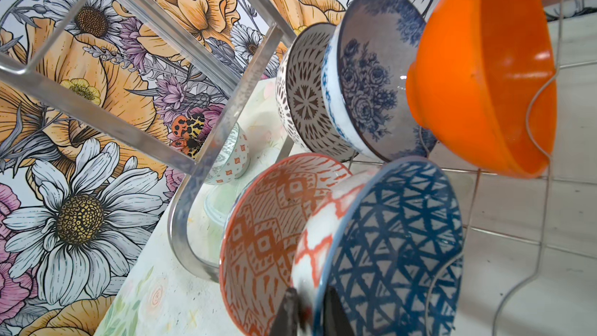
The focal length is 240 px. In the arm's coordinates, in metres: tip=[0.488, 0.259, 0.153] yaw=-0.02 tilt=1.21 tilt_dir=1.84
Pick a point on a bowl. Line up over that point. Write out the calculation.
Bowl: pixel (291, 179)
Where the gripper would land: (390, 321)
Gap right in the picture ~ -0.037 m
Gap up in the picture ~ 0.081 m
Picture right, in the arm's axes = (cos(yaw), sin(yaw)) = (cos(-0.02), sin(-0.02)) = (1.000, -0.020)
Picture up, in the arm's axes = (-sin(yaw), cos(yaw)) = (0.020, 1.000)
Move = gap right * picture right + gap up * picture up = -0.037 * (1.000, -0.020) + 0.081 * (0.020, 1.000) = (-0.035, 0.082) m
Target = tip + move = (0.488, 0.259) + (-0.035, 0.082) = (0.453, 0.341) m
Length of the move = sqrt((-0.035)**2 + 0.082**2) = 0.089 m
Already lined up (within 0.02 m)? 0.089 >= 0.02, so no
